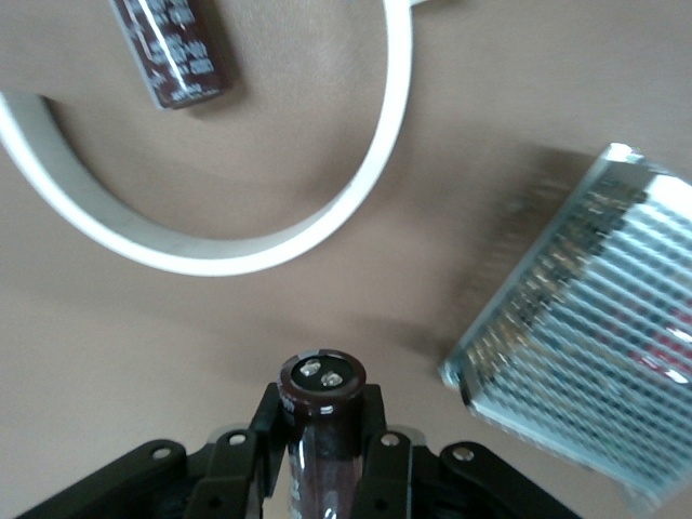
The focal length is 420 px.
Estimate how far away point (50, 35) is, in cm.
16.8
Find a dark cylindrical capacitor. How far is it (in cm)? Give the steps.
Location: (167, 35)
Edges: (135, 59), (207, 31)
Span in the image = √((207 - 135)² + (59 - 31)²) = 77 px
Physical span ≈ 2.7 cm
Depth = focal length · physical span / span in the image = 420 · 2.7 / 77 = 14.7 cm
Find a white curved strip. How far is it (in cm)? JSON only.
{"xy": [37, 146], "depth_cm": 16.8}
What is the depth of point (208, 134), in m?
0.18
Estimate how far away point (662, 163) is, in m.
0.17
